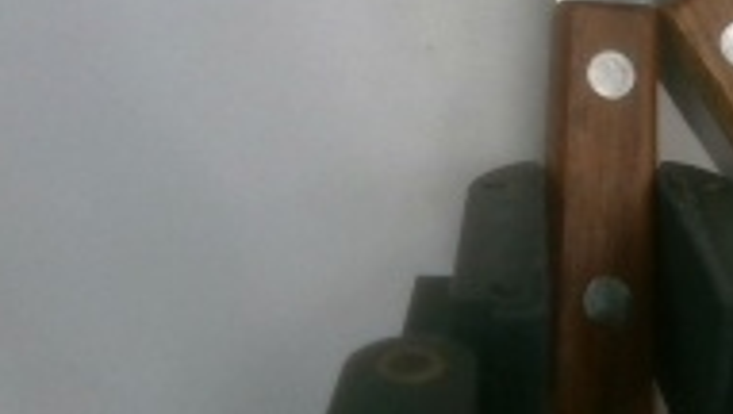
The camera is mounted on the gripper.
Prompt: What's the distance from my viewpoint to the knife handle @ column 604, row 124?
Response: 0.082 m

